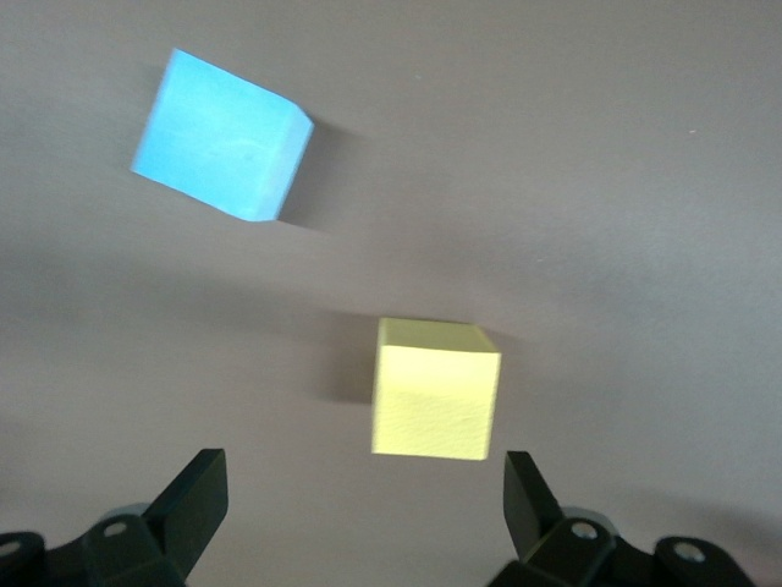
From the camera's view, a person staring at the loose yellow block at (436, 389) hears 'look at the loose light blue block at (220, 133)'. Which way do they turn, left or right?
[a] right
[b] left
[b]

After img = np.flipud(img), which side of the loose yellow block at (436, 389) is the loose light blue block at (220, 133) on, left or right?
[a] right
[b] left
[b]

